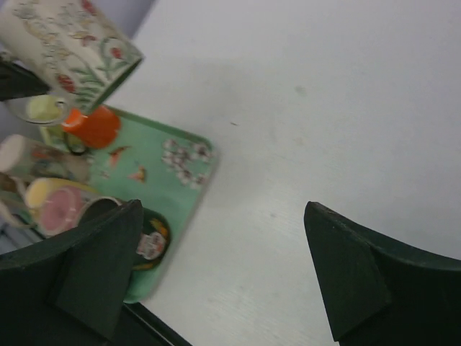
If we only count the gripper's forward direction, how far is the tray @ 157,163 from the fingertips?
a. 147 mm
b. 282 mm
b.
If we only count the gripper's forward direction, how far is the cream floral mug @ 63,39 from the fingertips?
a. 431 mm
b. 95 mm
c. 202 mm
c.
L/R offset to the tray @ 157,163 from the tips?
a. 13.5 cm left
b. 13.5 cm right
a.
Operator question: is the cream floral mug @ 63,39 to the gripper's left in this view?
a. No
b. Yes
b.
